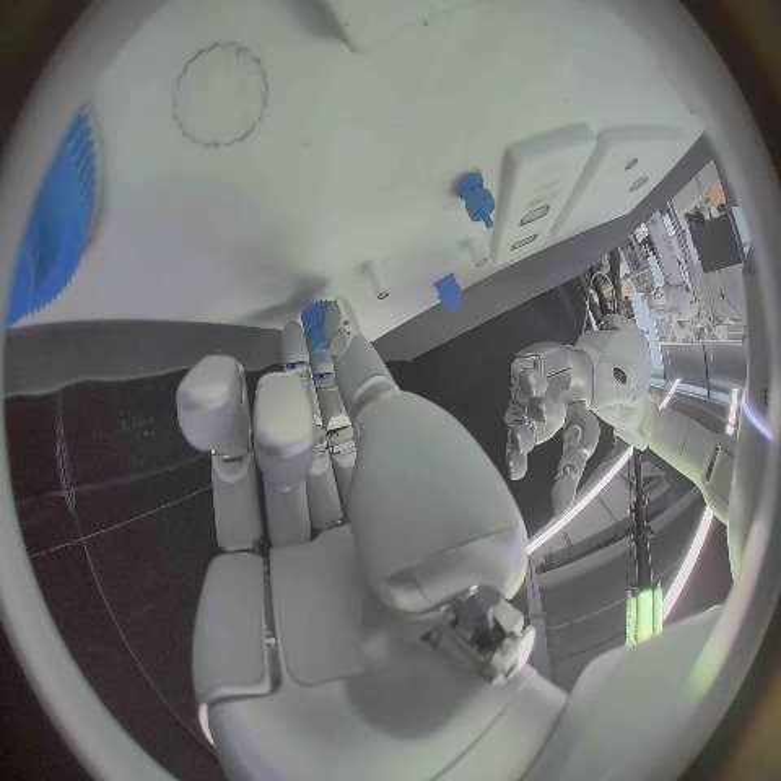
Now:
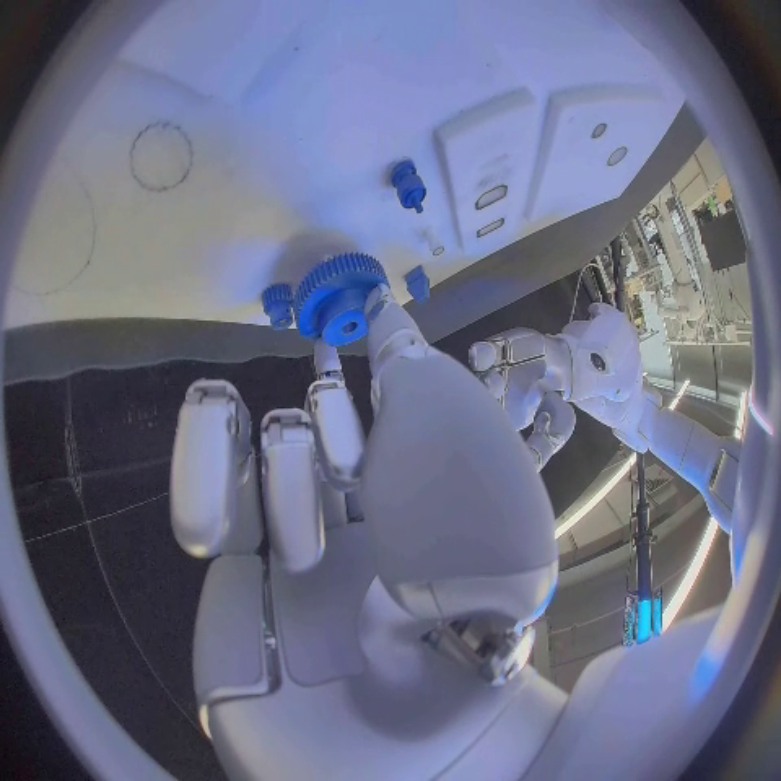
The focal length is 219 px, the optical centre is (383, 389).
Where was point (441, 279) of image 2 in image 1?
[466, 285]
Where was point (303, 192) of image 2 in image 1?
[371, 189]
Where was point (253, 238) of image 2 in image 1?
[302, 234]
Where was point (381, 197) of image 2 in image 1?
[443, 206]
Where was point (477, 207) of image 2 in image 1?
[521, 223]
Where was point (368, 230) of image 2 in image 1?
[419, 237]
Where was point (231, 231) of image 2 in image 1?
[280, 223]
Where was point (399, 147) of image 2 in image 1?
[472, 159]
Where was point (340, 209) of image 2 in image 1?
[402, 213]
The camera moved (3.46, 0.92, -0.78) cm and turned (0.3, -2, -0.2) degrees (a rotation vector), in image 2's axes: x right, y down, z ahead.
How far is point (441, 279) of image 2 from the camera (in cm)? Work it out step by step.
Match in image 1: (466, 285)
Lens distortion: too large to triangulate
Estimated depth: about 23.5 cm
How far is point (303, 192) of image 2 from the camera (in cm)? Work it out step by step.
Match in image 1: (371, 189)
Lens distortion: too large to triangulate
Estimated depth: about 8.0 cm
